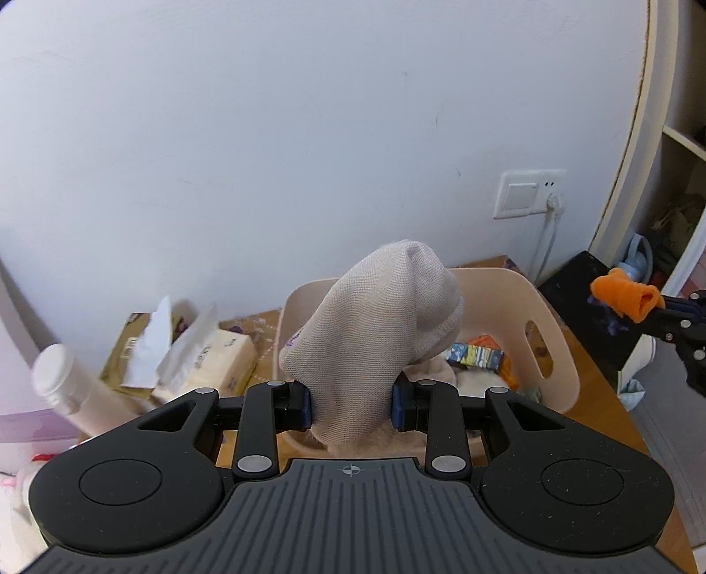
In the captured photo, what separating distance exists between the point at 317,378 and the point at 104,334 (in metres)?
0.50

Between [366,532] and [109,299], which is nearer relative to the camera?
[366,532]

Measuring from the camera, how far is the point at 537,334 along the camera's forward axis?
0.37 meters

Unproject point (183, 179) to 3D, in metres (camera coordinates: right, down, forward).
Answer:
(-0.201, -0.133, 0.328)

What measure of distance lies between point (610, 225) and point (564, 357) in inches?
22.60

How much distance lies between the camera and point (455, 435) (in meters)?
0.07

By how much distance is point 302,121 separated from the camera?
1.090 feet

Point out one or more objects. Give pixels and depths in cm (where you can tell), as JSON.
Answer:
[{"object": "orange cloth", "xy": [627, 298]}, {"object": "beige sock", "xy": [375, 336], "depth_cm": 11.3}, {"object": "shelf", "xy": [680, 186]}, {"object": "beige plastic bin", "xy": [552, 353], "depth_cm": 32.1}, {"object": "wall socket", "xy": [530, 192], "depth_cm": 50.4}, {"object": "white bottle", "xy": [66, 389]}]

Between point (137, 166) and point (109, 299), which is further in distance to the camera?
point (109, 299)

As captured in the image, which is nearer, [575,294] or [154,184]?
[154,184]

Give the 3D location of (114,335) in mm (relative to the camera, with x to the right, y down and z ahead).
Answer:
(-396, 69, 427)

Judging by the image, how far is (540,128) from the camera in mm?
420

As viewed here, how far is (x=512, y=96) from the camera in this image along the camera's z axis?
0.37 m

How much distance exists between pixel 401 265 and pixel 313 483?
0.08m

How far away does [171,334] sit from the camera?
379 mm

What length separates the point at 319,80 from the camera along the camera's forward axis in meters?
0.30

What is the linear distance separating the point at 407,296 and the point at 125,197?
37.3 cm

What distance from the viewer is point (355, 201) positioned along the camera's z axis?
0.43m
